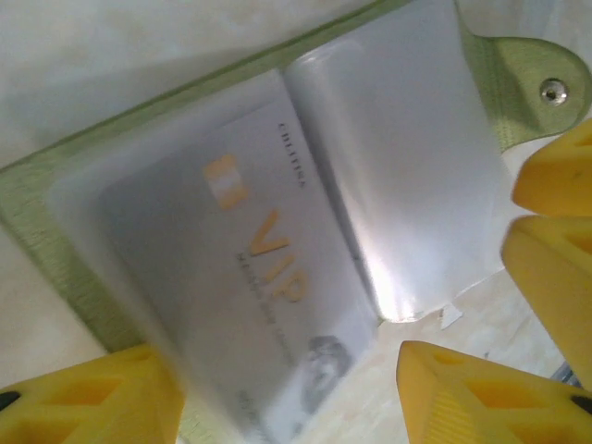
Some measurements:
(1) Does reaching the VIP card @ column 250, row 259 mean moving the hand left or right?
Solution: left
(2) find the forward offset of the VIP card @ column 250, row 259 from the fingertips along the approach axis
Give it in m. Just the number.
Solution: 0.008
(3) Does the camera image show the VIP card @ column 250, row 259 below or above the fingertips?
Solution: above
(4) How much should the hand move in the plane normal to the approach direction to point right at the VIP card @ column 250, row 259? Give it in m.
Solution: left: 0.011, up: 0.025
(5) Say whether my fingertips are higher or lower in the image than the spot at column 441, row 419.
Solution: higher
